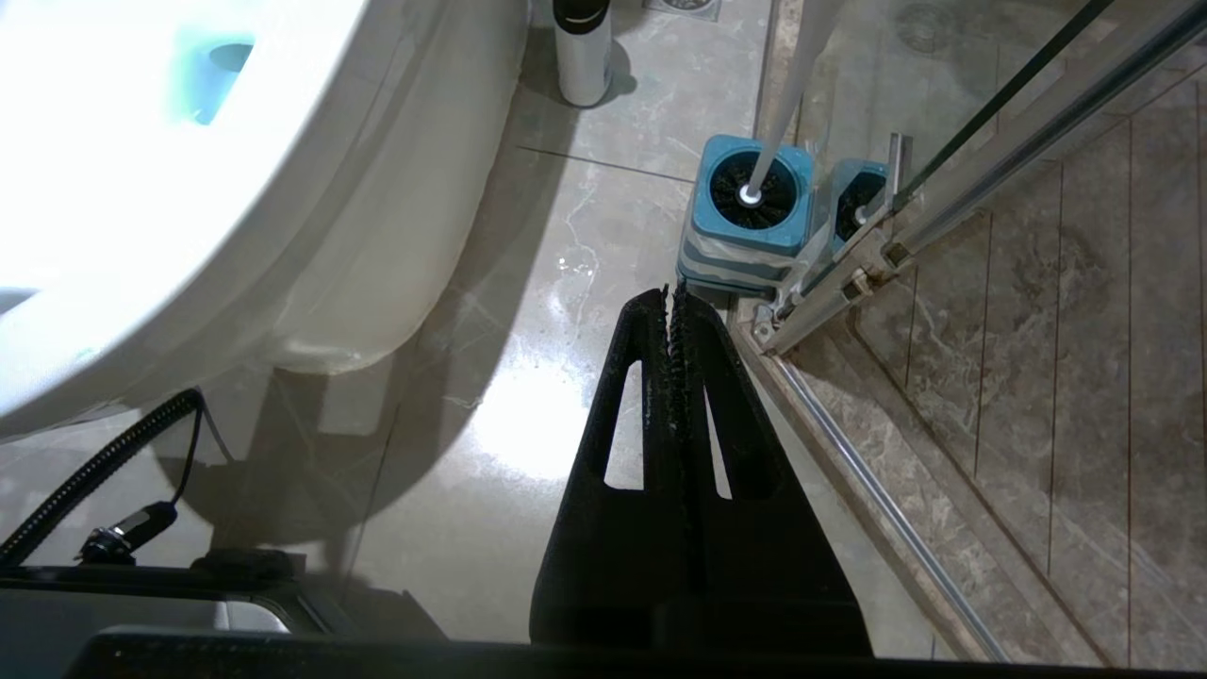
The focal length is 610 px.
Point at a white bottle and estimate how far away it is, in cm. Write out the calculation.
Pixel: (592, 31)
Opposite edges: (556, 53), (609, 52)
Size in pixels = √((609 - 556)² + (53 - 52)²) = 53 px
Real size ≈ 5.9 cm
Depth = focal length · real size / size in pixels = 610 · 5.9 / 53 = 67.9 cm
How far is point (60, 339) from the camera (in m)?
0.263
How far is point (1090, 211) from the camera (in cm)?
72.1
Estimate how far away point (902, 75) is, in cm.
75.2
